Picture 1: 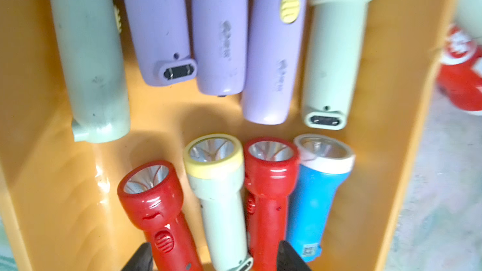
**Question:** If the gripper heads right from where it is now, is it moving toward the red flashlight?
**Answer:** yes

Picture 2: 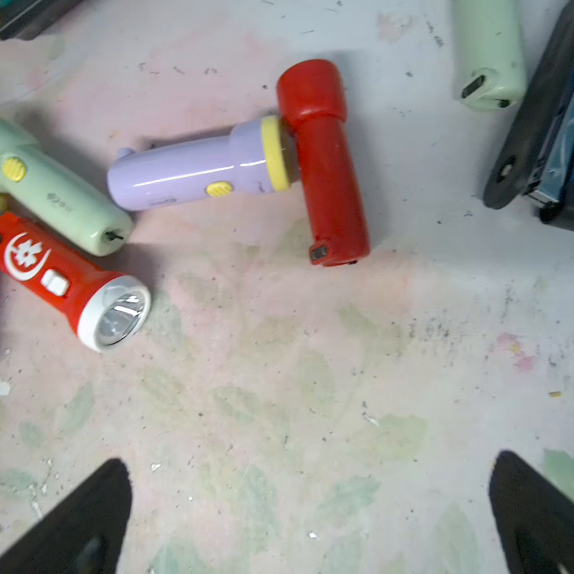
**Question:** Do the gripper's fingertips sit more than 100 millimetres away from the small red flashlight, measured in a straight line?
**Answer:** yes

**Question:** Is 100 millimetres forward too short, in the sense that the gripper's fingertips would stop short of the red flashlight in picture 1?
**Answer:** no

